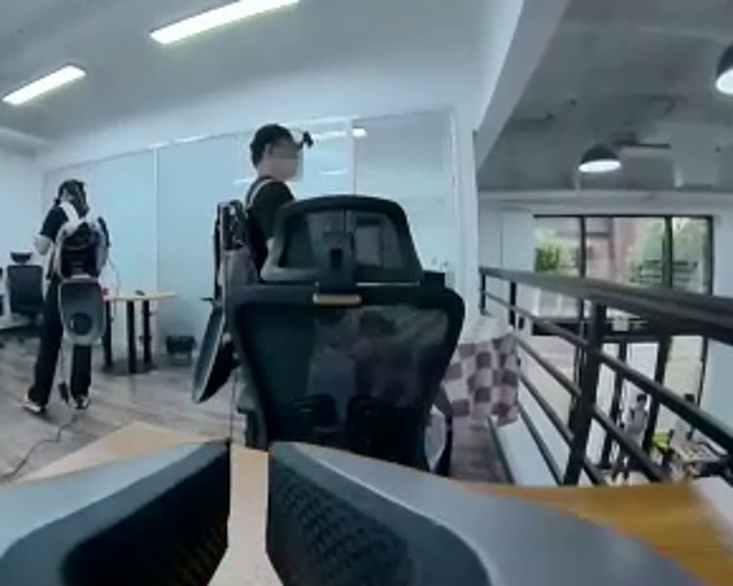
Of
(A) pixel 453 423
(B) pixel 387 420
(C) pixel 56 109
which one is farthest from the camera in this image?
(C) pixel 56 109

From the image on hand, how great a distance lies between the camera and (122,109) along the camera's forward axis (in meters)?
3.658

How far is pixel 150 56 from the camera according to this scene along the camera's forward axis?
335.7 centimetres

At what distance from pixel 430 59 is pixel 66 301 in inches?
145.06

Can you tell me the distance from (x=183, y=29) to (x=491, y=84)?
2.246m

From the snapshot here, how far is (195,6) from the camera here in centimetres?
285.4

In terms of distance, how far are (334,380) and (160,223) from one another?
365.2 cm

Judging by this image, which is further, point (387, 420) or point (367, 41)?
point (367, 41)

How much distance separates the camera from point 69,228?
7.386ft

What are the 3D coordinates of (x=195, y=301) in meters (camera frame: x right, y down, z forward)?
(-1.759, 0.109, 3.704)

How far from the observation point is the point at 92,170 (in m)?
3.757

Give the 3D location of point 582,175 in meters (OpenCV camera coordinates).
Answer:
(3.170, -1.607, 5.335)

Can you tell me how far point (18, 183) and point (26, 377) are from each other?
3.137 metres

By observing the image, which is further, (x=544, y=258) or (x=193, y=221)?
(x=544, y=258)

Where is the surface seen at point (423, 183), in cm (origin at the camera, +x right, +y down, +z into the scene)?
(59.3, -108.6, 383.1)

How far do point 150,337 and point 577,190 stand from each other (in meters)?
5.909

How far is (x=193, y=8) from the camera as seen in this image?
2855 millimetres

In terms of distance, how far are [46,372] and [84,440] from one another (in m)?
0.733

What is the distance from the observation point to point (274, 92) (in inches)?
132.94

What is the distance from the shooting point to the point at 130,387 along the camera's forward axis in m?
2.701

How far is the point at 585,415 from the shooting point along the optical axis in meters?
1.321

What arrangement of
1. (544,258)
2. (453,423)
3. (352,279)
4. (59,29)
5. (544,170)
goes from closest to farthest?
(352,279) → (453,423) → (59,29) → (544,170) → (544,258)

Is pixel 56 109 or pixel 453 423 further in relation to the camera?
pixel 56 109
